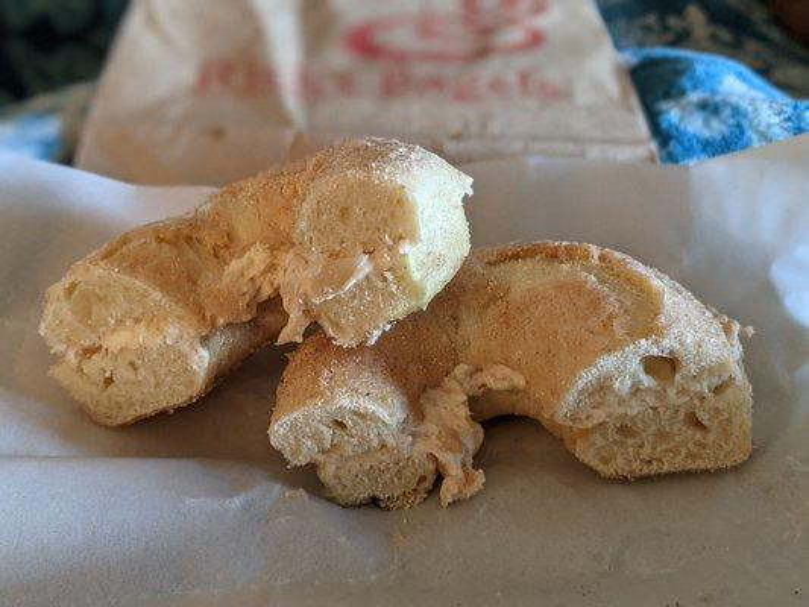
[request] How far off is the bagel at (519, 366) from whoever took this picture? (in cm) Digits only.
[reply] 32.6
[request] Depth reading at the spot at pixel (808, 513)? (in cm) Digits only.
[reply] 30.9
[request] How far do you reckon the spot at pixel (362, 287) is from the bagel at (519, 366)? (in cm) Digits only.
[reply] 4.2
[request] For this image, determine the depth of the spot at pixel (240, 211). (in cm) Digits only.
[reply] 33.8
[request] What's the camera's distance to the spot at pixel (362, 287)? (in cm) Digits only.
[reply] 31.1
